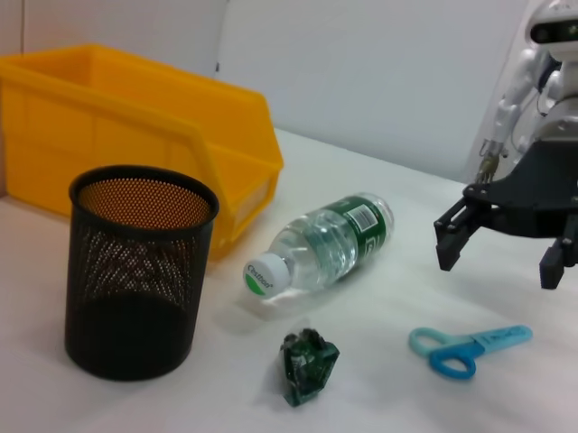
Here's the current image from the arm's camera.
Which sits in front relative to the camera, point column 101, row 137 or the pen holder located at column 140, row 271?
=> The pen holder located at column 140, row 271 is closer to the camera.
Assess if point column 96, row 71 is at a larger distance from the camera than point column 435, row 44. (yes/no)
=> No.
what is distance of point column 326, row 142 to the camera
No need to be exact.
=> The depth is 34 inches.
What's the distance to point column 62, row 162 from the camera position? No need to be exact.
=> Estimated at 18 inches.
camera to point column 230, row 327 distance pls
No need to be exact.
=> Roughly 15 inches from the viewpoint.
For the log: distance between the pen holder located at column 140, row 271 and point column 326, row 142? No need to be exact.
=> Roughly 24 inches.
Report the depth value at point column 39, row 278. No need to be exact.
=> Approximately 16 inches.
